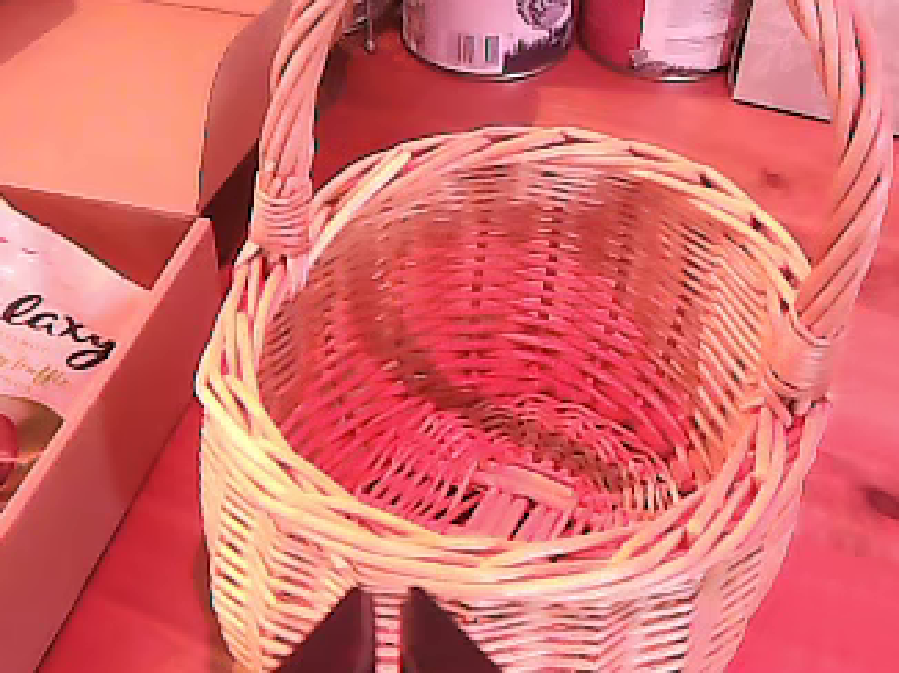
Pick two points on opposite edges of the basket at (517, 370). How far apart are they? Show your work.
Real size ≈ 16.8 cm
Opposite edges: (252, 232), (828, 373)
Size in the image = √((828 − 252)² + (373 − 232)²) = 593 px
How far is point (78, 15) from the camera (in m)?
0.657
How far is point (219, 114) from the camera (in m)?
0.505
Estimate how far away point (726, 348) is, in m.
0.442
